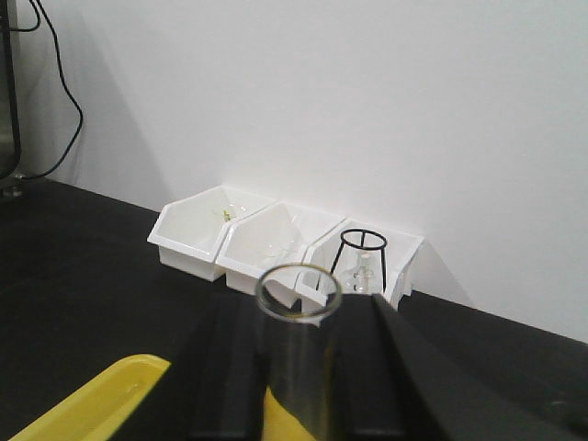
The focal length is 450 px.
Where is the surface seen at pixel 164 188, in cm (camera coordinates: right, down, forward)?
(-32.0, -4.2, 114.3)

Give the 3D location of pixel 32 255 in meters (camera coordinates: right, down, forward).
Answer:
(-0.509, 0.099, 0.900)

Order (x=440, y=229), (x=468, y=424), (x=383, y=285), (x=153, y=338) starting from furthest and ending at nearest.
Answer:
(x=440, y=229)
(x=383, y=285)
(x=153, y=338)
(x=468, y=424)

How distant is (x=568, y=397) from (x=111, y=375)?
0.62 m

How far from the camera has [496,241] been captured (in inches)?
31.62

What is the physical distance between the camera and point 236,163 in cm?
102.0

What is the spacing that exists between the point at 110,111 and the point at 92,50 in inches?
5.94

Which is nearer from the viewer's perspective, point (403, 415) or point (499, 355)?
point (403, 415)

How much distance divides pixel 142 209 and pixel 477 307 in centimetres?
81.9

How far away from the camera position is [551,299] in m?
0.79

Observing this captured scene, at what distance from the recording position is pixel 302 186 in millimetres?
957

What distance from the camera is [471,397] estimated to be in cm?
7.4

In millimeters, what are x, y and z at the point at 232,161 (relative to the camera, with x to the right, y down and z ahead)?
(-134, -100, 1025)

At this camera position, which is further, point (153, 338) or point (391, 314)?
point (153, 338)

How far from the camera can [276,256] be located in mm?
941

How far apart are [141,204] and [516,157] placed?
88.7 cm

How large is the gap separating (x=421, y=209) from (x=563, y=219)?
22.8cm

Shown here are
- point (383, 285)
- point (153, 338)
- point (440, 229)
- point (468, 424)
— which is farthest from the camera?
point (440, 229)

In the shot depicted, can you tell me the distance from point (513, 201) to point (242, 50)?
1.951 feet

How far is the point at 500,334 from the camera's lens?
30.44 inches

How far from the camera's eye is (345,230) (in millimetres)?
877

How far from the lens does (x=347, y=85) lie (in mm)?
856

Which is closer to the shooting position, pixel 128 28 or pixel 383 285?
pixel 383 285
